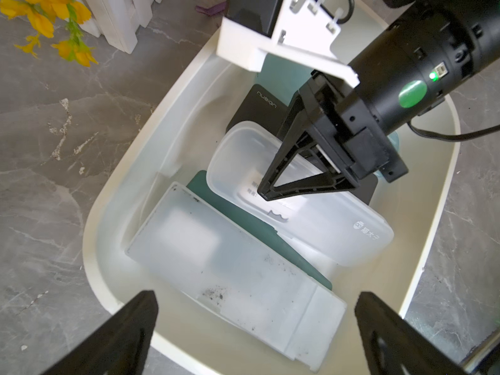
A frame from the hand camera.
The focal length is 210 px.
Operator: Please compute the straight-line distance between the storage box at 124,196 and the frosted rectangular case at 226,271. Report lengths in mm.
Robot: 106 mm.
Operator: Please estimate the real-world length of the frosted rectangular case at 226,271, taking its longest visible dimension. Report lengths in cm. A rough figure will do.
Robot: 21 cm.
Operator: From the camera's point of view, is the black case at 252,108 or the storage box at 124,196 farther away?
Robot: The black case.
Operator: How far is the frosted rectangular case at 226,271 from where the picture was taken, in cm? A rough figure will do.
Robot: 19 cm.
